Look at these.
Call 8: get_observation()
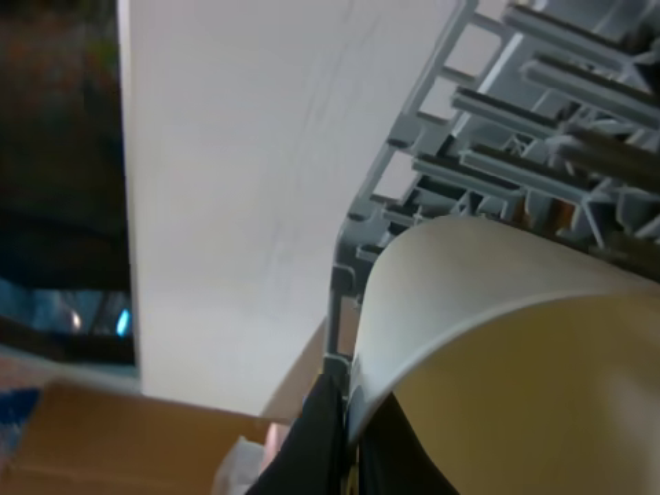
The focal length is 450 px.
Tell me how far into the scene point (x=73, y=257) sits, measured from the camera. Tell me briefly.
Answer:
From the lens, point (x=73, y=257) is about 1.520 m away.
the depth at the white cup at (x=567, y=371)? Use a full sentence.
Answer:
From the lens, the white cup at (x=567, y=371) is about 0.122 m away.
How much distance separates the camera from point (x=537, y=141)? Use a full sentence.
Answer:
The estimated depth of point (x=537, y=141) from the camera is 0.293 m.
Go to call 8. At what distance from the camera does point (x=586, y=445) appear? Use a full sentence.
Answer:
From where the picture was taken, point (x=586, y=445) is about 0.117 m away.
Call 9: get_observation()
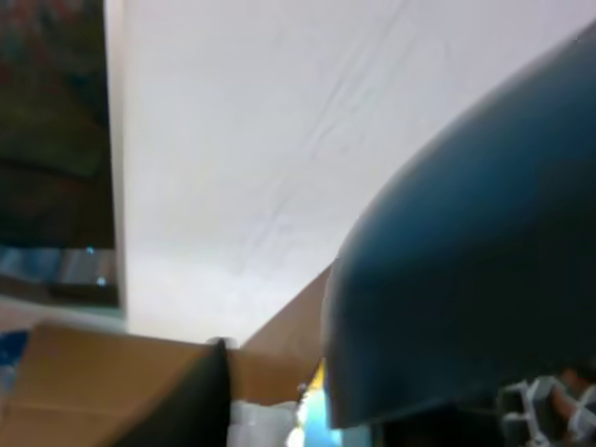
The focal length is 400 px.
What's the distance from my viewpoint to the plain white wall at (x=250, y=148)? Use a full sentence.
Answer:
From the viewpoint of this photo, the plain white wall at (x=250, y=148) is 0.478 m away.
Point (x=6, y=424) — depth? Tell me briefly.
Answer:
In camera coordinates, point (x=6, y=424) has a depth of 1.023 m.
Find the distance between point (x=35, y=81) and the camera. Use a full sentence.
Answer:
The estimated depth of point (x=35, y=81) from the camera is 1.485 m.
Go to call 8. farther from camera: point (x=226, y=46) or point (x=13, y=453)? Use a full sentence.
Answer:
Of point (x=226, y=46) and point (x=13, y=453), the one with the larger depth is point (x=13, y=453).
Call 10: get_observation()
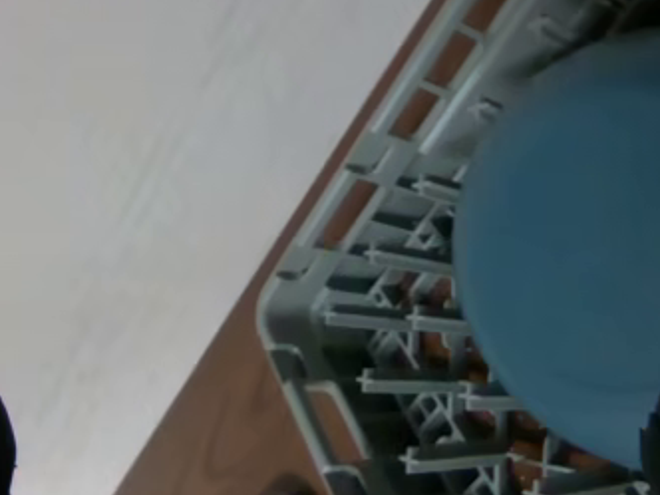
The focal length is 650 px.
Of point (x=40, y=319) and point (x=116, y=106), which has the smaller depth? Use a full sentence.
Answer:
Between point (x=40, y=319) and point (x=116, y=106), the one closer to the camera is point (x=116, y=106).
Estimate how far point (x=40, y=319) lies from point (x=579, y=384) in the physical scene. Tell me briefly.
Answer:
Point (x=579, y=384) and point (x=40, y=319) sit about 0.488 m from each other.
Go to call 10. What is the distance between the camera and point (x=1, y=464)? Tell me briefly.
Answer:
The distance between the lens and point (x=1, y=464) is 0.092 m.
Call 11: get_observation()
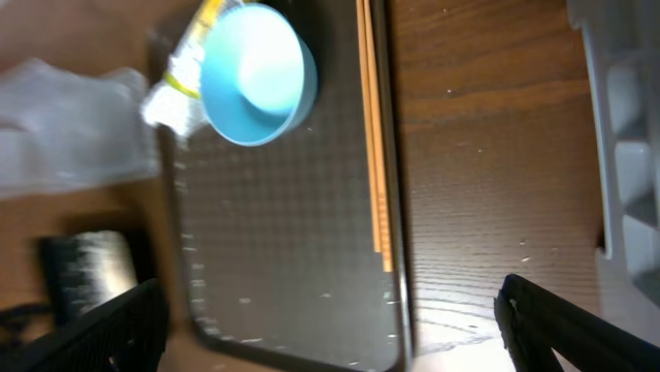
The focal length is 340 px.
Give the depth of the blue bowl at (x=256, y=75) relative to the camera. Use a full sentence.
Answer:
The blue bowl at (x=256, y=75) has a depth from the camera of 0.343 m.
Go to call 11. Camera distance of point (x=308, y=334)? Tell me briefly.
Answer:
The camera is separated from point (x=308, y=334) by 0.360 m.
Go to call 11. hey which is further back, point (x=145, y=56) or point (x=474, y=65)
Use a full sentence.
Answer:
When point (x=145, y=56) and point (x=474, y=65) are compared by camera distance, the farther is point (x=145, y=56).
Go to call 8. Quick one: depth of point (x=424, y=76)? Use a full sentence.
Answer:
From where the picture was taken, point (x=424, y=76) is about 0.312 m away.
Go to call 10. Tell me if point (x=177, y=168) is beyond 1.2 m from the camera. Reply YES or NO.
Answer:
NO
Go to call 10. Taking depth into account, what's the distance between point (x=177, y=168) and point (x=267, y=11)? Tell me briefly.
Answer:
The 3D distance between point (x=177, y=168) and point (x=267, y=11) comes to 0.151 m.
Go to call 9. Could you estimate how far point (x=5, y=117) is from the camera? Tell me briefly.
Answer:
The z-distance from the camera to point (x=5, y=117) is 1.381 m.
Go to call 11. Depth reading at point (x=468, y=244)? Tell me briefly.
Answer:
Looking through the camera, point (x=468, y=244) is about 0.276 m away.
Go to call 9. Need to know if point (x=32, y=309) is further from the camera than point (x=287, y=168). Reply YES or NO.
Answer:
YES
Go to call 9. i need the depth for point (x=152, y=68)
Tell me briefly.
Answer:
The range from the camera to point (x=152, y=68) is 0.390 m.
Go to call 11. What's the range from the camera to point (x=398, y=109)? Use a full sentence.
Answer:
From the look of it, point (x=398, y=109) is 0.287 m from the camera.
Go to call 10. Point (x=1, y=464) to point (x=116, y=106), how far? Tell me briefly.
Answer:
Between point (x=1, y=464) and point (x=116, y=106), the distance is 0.429 m.
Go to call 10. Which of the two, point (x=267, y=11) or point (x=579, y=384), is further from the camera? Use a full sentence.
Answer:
Of point (x=267, y=11) and point (x=579, y=384), the one farther from the camera is point (x=267, y=11).
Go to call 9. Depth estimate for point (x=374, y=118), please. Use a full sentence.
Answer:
Relative to the camera, point (x=374, y=118) sits at a depth of 0.427 m.
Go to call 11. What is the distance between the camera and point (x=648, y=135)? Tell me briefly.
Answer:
Point (x=648, y=135) sits 0.169 m from the camera.
